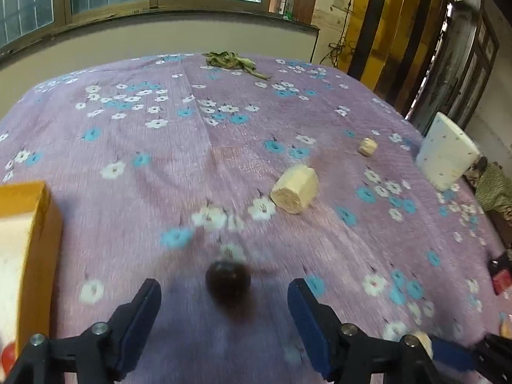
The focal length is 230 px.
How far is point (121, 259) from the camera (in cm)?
15.2
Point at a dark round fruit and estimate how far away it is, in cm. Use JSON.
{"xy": [227, 278], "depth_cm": 13.5}
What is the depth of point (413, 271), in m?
0.164
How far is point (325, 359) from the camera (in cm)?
6.3
